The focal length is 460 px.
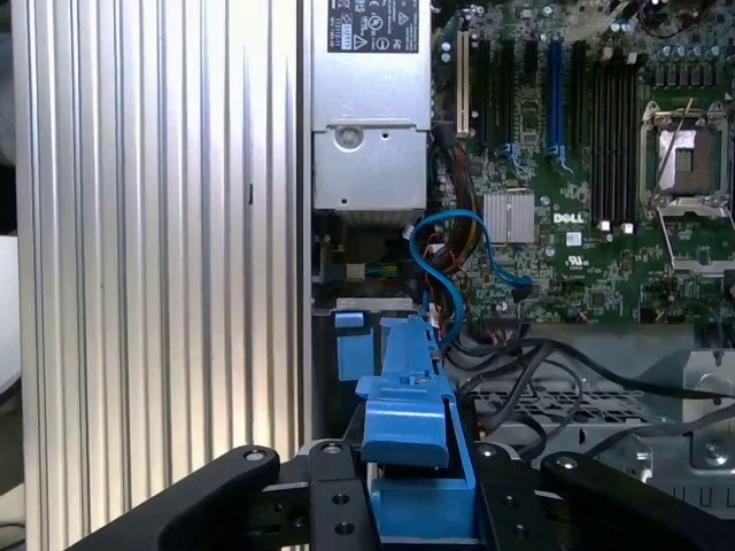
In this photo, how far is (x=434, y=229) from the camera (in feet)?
1.182

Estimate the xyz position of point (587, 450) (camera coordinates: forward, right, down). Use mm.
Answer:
(320, 156, 120)

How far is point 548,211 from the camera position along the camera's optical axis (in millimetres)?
393

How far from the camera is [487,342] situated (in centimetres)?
39.7

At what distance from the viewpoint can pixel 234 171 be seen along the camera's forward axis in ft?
1.347

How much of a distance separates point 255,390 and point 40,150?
294mm

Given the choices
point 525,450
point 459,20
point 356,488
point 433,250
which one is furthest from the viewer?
point 459,20

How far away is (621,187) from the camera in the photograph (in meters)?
0.390

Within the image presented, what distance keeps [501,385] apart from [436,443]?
33.3 centimetres

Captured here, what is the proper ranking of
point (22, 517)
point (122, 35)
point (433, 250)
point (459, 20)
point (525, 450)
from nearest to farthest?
1. point (525, 450)
2. point (433, 250)
3. point (459, 20)
4. point (122, 35)
5. point (22, 517)

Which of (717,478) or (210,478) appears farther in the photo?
(717,478)

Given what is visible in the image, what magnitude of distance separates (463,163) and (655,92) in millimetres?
206

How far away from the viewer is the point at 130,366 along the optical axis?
41.4 centimetres

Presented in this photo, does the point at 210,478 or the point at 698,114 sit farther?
the point at 698,114

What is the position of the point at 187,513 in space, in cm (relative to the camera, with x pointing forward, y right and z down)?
(8.3, -3.3, 4.3)

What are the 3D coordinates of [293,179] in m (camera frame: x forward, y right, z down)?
(0.413, -0.066, -0.093)

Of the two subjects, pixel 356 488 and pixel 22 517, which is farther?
pixel 22 517

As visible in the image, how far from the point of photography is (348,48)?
24.7 cm

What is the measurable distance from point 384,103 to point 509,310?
0.737ft

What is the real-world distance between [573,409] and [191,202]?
1.169ft

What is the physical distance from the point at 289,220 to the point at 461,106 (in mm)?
178

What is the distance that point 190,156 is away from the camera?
0.409 m

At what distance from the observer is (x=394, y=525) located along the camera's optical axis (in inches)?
3.73
